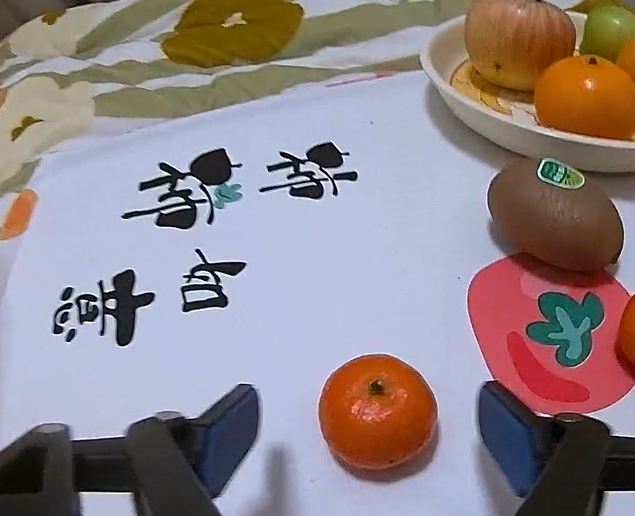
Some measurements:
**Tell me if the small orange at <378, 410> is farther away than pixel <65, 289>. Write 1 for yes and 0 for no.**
0

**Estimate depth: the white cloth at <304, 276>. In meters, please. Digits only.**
0.243

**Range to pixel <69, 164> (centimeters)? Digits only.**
34.5

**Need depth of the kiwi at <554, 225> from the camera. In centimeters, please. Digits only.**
20.6

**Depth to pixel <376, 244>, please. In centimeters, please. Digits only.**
25.2

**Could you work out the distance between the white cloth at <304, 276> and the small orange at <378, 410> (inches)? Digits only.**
3.7

